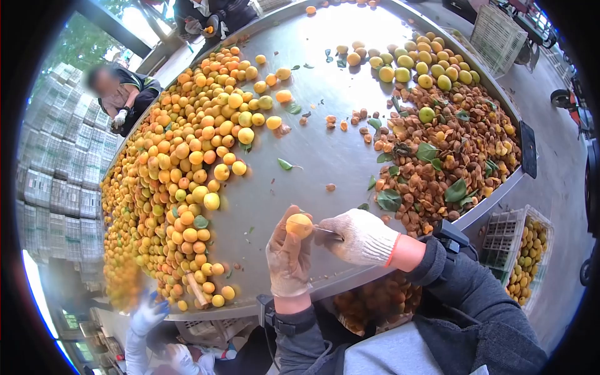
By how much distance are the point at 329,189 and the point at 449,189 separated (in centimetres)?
27.3

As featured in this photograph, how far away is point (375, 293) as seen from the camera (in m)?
0.512

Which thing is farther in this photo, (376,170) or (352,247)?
(376,170)

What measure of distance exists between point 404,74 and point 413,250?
0.461m

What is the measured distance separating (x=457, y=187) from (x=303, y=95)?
1.526 ft

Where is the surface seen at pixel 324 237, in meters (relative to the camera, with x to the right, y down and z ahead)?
(0.024, 0.074, 0.289)

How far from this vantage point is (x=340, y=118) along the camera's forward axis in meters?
0.457

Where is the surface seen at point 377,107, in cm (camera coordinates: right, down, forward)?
(18.1, -21.4, 44.7)

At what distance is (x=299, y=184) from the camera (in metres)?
0.458

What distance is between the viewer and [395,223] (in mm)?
380

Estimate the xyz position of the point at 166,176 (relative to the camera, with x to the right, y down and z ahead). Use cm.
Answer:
(-44.8, -4.1, 48.5)

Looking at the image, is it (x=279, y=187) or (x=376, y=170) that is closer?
(x=376, y=170)

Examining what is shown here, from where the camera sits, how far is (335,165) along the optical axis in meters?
0.442

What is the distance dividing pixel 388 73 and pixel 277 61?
381mm

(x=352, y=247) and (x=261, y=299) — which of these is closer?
(x=352, y=247)

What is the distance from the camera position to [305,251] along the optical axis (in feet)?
1.036

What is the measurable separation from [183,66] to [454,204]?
3117 mm

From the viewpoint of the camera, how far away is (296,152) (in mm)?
472

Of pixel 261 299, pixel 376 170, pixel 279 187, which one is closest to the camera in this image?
pixel 261 299

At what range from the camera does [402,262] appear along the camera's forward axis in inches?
9.19

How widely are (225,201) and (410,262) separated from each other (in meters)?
0.472

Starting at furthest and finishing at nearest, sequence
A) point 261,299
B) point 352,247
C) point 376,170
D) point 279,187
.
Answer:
point 279,187, point 376,170, point 261,299, point 352,247

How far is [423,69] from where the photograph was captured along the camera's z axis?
403mm
